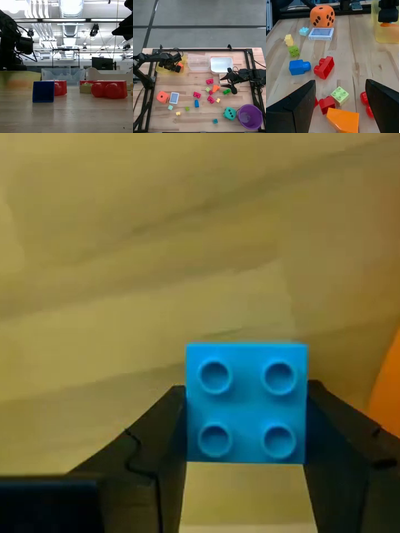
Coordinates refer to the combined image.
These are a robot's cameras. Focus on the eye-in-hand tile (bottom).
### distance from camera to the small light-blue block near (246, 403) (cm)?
Approximately 8.9 cm.

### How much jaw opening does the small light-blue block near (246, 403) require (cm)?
Something like 3.0 cm.

